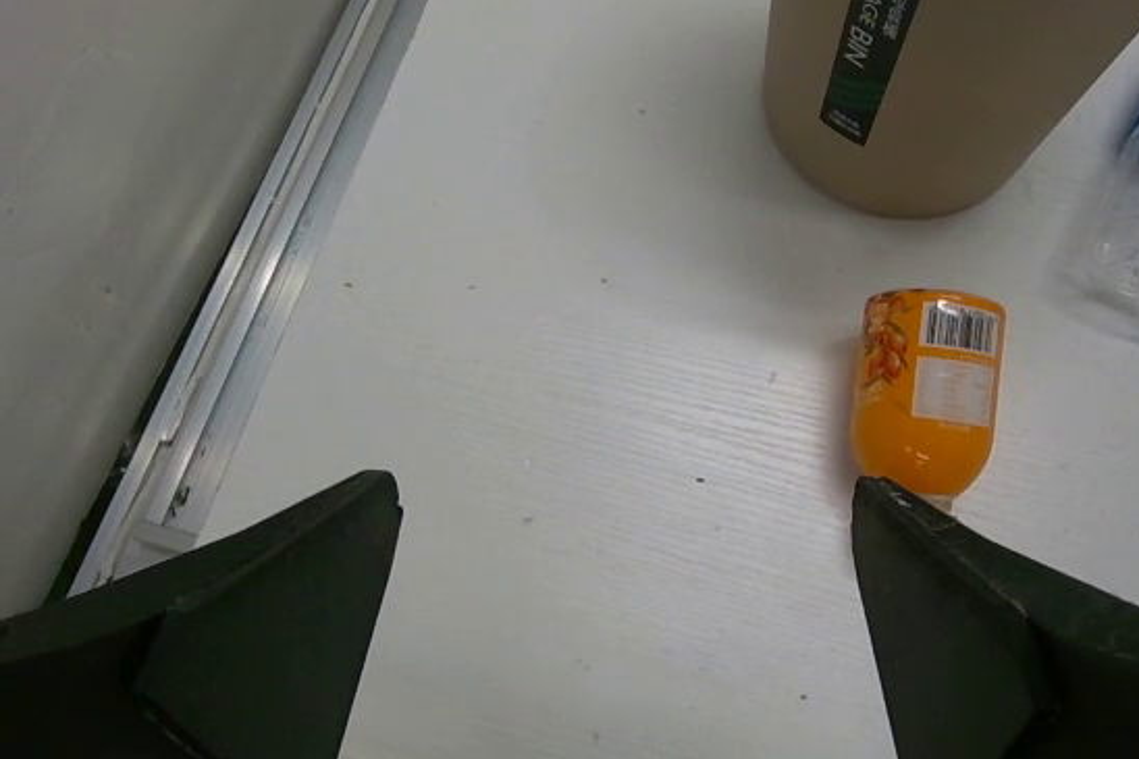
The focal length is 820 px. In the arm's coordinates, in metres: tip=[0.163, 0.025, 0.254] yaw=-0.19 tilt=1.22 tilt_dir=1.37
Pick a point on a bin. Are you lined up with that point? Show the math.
Bin: at (959, 40)
Going straight down, the gripper lands at: (623, 607)
Offset right in the image ≈ 0.125 m
Offset up in the image ≈ 0.198 m
Image right, in the arm's axes = (cos(yaw), sin(yaw)) = (cos(-0.19), sin(-0.19)) = (0.982, -0.189)
Image up, in the arm's axes = (-sin(yaw), cos(yaw)) = (0.189, 0.982)
Move = offset right × image right + offset up × image up = 0.125 × (0.982, -0.189) + 0.198 × (0.189, 0.982) = (0.160, 0.171) m
Target = tip + move = (0.163, 0.025) + (0.160, 0.171) = (0.323, 0.196) m
Distance to move = √(0.160² + 0.171²) = 0.234 m
Lined up (within 0.02 m)? 0.234 ≥ 0.02, so no
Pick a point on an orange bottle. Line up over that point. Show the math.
Orange bottle: at (932, 389)
Going straight down, the gripper lands at: (623, 607)
Offset right in the image ≈ 0.130 m
Offset up in the image ≈ 0.086 m
Image right, in the arm's axes = (cos(yaw), sin(yaw)) = (cos(-0.19), sin(-0.19)) = (0.982, -0.189)
Image up, in the arm's axes = (-sin(yaw), cos(yaw)) = (0.189, 0.982)
Move = offset right × image right + offset up × image up = 0.130 × (0.982, -0.189) + 0.086 × (0.189, 0.982) = (0.144, 0.060) m
Target = tip + move = (0.163, 0.025) + (0.144, 0.060) = (0.307, 0.085) m
Distance to move = √(0.144² + 0.060²) = 0.156 m
Lined up to begin with (within 0.02 m)? 0.156 ≥ 0.02, so no
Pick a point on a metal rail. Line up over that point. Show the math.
Metal rail: at (273, 248)
Going straight down, the gripper lands at: (623, 607)
Offset right in the image ≈ -0.204 m
Offset up in the image ≈ 0.200 m
Image right, in the arm's axes = (cos(yaw), sin(yaw)) = (cos(-0.19), sin(-0.19)) = (0.982, -0.189)
Image up, in the arm's axes = (-sin(yaw), cos(yaw)) = (0.189, 0.982)
Move = offset right × image right + offset up × image up = -0.204 × (0.982, -0.189) + 0.200 × (0.189, 0.982) = (-0.163, 0.235) m
Target = tip + move = (0.163, 0.025) + (-0.163, 0.235) = (0.000, 0.260) m
Distance to move = √((-0.163)² + 0.235²) = 0.286 m
Lined up to begin with (within 0.02 m)? 0.286 ≥ 0.02, so no
